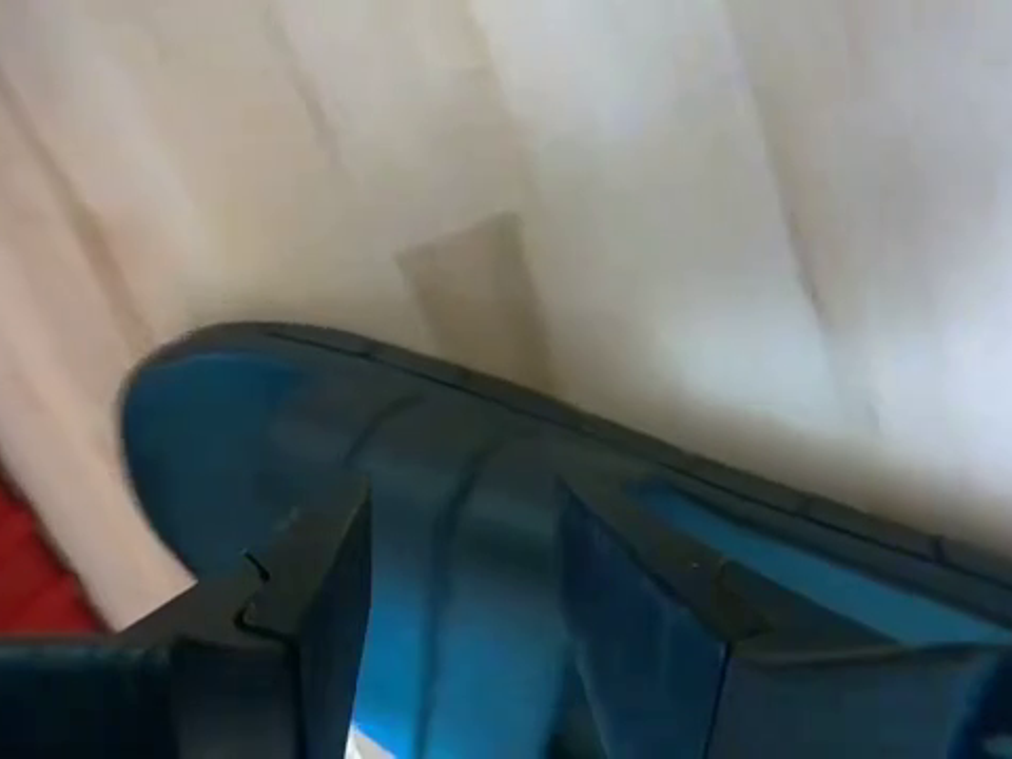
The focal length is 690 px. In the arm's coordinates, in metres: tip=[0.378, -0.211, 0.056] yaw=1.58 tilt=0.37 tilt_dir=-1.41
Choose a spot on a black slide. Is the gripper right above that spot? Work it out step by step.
Black slide: pixel (418, 454)
Where the gripper would land: (547, 372)
Gap right in the image ≈ -0.021 m
Gap up in the image ≈ -0.011 m
Image right, in the arm's axes = (cos(yaw), sin(yaw)) = (cos(1.58), sin(1.58)) = (-0.009, 1.000)
Image up, in the arm's axes = (-sin(yaw), cos(yaw)) = (-1.000, -0.009)
Move = gap right * image right + gap up * image up = -0.021 * (-0.009, 1.000) + (-0.011) * (-1.000, -0.009) = (0.011, -0.021) m
Target = tip + move = (0.378, -0.211) + (0.011, -0.021) = (0.389, -0.232) m
Distance to move = sqrt(0.011^2 + (-0.021)^2) = 0.024 m
Lined up (within 0.02 m)? 0.024 >= 0.02, so no
